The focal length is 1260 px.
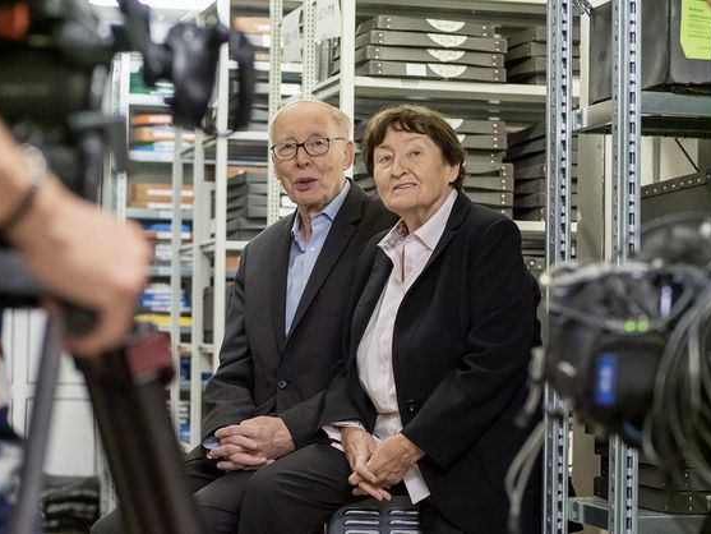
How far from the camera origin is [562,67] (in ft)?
9.20

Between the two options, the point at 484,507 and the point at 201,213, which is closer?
the point at 484,507

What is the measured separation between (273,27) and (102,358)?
3613 mm

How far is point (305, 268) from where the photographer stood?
10.9ft

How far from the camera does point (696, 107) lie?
269cm

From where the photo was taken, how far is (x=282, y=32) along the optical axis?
4.33 m

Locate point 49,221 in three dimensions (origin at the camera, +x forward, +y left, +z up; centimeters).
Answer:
(85, 21, 3)

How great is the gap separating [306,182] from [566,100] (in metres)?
0.83

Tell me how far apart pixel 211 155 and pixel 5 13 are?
4497 millimetres

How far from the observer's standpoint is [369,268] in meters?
3.17

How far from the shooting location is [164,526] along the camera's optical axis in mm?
1111

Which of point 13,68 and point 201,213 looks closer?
point 13,68

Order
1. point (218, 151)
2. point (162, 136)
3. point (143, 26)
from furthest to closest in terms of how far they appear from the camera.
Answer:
point (162, 136), point (218, 151), point (143, 26)

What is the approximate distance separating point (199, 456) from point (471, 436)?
82cm

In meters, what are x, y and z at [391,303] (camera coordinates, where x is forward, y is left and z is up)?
(3.00, -0.09, -0.09)

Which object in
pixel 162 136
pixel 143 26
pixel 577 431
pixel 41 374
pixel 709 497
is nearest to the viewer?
pixel 41 374

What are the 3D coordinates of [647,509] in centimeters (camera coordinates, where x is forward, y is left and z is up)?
(273, -63, -52)

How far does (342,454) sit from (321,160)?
0.84 meters

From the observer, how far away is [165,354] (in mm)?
1111

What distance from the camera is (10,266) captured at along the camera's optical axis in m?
0.89

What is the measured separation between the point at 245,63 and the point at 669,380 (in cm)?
49

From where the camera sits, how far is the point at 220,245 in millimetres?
4885
